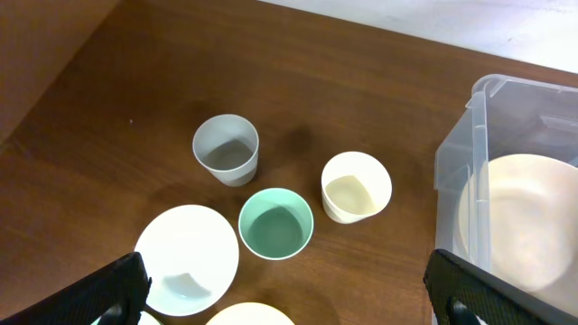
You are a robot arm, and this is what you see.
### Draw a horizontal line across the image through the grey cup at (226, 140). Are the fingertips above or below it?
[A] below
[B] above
[A] below

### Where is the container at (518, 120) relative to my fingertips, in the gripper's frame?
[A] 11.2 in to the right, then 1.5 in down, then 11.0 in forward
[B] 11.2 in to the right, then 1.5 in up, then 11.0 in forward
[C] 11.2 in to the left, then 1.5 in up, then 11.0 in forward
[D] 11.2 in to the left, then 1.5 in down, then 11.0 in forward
[A] 11.2 in to the right, then 1.5 in down, then 11.0 in forward

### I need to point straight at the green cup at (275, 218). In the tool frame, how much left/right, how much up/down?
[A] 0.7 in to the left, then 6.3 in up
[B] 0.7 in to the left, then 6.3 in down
[B] 0.7 in to the left, then 6.3 in down

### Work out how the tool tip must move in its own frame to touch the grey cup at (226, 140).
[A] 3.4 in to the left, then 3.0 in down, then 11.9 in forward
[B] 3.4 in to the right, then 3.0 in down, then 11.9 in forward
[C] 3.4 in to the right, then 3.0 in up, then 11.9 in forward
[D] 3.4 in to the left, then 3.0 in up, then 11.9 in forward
[A] 3.4 in to the left, then 3.0 in down, then 11.9 in forward

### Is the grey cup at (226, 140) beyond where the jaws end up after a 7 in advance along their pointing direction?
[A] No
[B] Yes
[B] Yes

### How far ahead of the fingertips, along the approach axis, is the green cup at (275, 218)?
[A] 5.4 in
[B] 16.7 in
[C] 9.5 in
[C] 9.5 in

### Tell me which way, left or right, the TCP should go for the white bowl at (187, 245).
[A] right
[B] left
[B] left

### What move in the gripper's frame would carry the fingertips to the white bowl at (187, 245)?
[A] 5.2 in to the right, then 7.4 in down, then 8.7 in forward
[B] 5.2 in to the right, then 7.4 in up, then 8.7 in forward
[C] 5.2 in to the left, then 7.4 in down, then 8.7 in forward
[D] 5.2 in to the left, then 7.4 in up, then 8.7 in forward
[C] 5.2 in to the left, then 7.4 in down, then 8.7 in forward

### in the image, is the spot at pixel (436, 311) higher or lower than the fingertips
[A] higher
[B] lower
[B] lower

